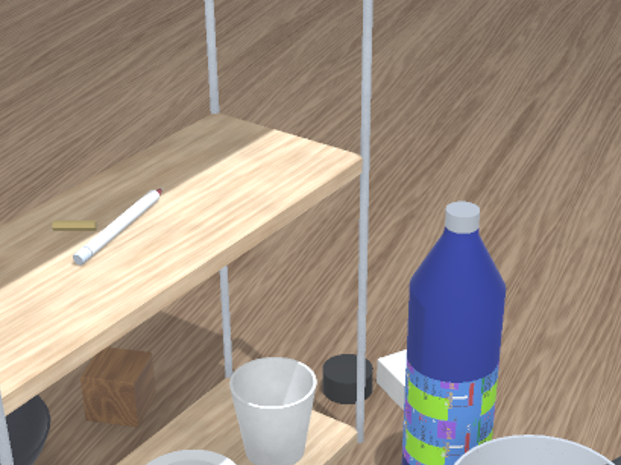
(1) The surface at column 431, row 284 from the block at column 119, row 386, distance? Answer in a sentence.
Solution: The estimated distance from the block at column 119, row 386 to the surface at column 431, row 284 is 38.4 centimetres.
(2) The surface at column 223, row 207 from the surface at column 296, row 327, distance? Answer in a sentence.
Solution: The estimated distance from the surface at column 296, row 327 to the surface at column 223, row 207 is 46.0 centimetres.
(3) The surface at column 433, row 427 from the surface at column 149, row 398, distance? Answer in a sentence.
Solution: The estimated distance from the surface at column 149, row 398 to the surface at column 433, row 427 is 34.8 centimetres.
(4) The surface at column 436, row 420 from the surface at column 17, row 400, distance? Answer in a sentence.
Solution: The estimated distance from the surface at column 17, row 400 to the surface at column 436, row 420 is 45.0 centimetres.
(5) Can you see whether the surface at column 223, row 207 or the block at column 119, row 386 is farther from the camera? Answer in a sentence.
Solution: Seen from the camera, of the surface at column 223, row 207 and the block at column 119, row 386 the further one is the block at column 119, row 386.
